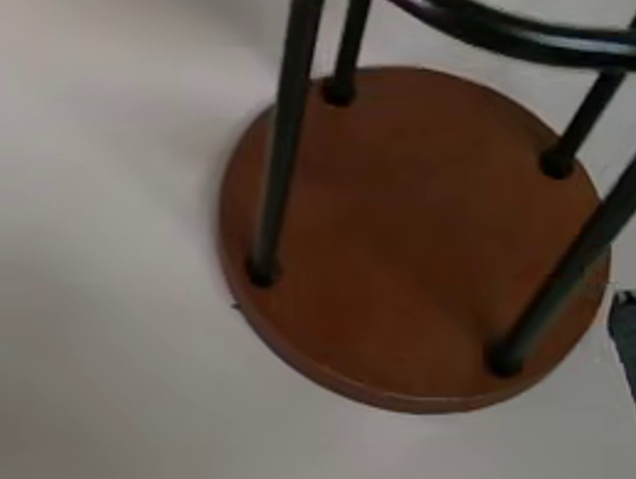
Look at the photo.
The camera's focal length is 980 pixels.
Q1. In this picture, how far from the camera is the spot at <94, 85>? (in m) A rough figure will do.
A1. It's about 0.29 m away.

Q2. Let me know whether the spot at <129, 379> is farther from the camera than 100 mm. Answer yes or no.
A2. yes

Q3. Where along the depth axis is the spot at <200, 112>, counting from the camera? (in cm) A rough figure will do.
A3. Looks like 29 cm.

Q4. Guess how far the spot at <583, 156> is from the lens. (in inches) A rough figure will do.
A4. 12 in.

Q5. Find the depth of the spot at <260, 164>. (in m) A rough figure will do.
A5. I'd say 0.28 m.

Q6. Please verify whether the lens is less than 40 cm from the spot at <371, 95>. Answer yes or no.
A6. yes

